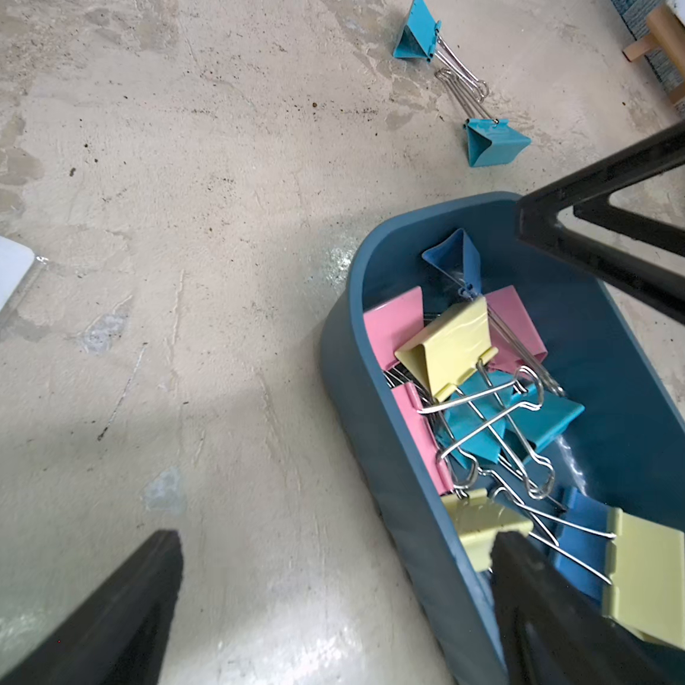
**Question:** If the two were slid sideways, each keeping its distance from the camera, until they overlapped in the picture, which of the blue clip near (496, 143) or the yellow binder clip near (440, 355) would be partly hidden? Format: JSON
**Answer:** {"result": "the blue clip"}

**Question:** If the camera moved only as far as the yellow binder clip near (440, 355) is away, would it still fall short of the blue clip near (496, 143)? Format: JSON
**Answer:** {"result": "yes"}

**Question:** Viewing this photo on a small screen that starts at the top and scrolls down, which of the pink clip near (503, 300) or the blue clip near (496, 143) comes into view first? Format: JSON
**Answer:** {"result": "the blue clip"}

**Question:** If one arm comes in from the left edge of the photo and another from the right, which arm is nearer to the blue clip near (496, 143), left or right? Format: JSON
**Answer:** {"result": "right"}

